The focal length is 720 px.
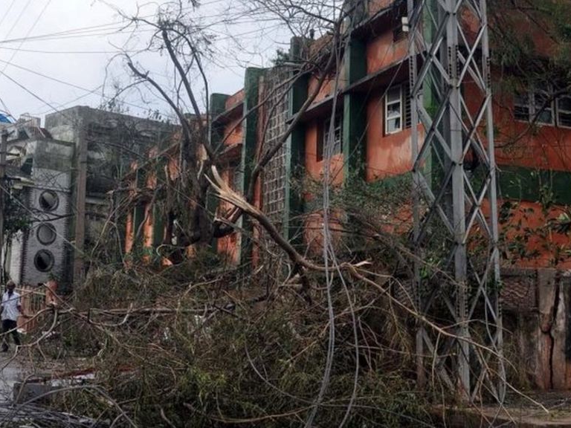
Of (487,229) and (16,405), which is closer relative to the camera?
(16,405)

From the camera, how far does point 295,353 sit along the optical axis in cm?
672

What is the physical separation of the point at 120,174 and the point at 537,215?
1507 cm

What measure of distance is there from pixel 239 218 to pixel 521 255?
7.45 meters

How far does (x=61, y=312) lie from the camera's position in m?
7.15

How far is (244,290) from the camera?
7903 mm

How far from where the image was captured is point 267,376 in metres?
6.53

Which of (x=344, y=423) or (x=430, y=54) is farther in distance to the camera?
(x=430, y=54)

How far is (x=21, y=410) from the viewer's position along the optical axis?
6.11 metres

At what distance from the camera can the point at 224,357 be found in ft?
21.7

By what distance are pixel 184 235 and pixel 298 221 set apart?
23.7 ft

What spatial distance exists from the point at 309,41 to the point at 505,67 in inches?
184

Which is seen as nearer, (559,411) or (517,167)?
(559,411)

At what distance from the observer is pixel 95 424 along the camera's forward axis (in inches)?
240

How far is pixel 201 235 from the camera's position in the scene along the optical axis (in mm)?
15695

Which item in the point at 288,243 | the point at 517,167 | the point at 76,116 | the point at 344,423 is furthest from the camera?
the point at 76,116

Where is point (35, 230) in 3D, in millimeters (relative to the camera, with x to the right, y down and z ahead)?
(-12821, 857, 36719)

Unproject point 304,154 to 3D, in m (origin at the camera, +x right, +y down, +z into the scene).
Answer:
(0.49, -1.53, 18.75)

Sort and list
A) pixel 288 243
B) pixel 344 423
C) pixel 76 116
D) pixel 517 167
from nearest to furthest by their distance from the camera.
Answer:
pixel 344 423
pixel 288 243
pixel 517 167
pixel 76 116

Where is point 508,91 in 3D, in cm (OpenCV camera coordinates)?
(422, -234, 1392)

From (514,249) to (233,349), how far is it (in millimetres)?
4447

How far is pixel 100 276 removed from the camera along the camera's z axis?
9380mm

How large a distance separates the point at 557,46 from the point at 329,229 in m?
7.87
